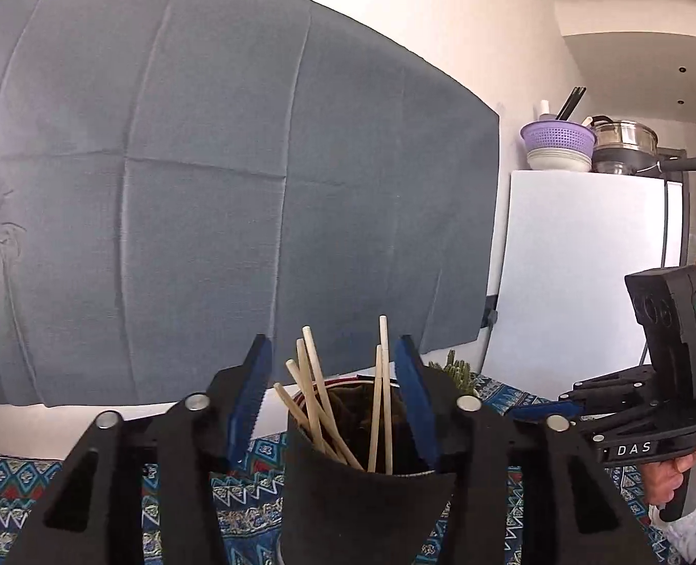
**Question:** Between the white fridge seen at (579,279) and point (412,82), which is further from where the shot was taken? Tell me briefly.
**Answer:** The white fridge seen at (579,279), by depth.

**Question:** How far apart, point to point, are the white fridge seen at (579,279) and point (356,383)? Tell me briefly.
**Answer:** ~718 mm

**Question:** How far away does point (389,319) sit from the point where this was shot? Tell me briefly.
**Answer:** It's roughly 564 mm from the lens.

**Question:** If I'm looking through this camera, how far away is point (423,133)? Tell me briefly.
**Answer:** Point (423,133) sits about 528 mm away.

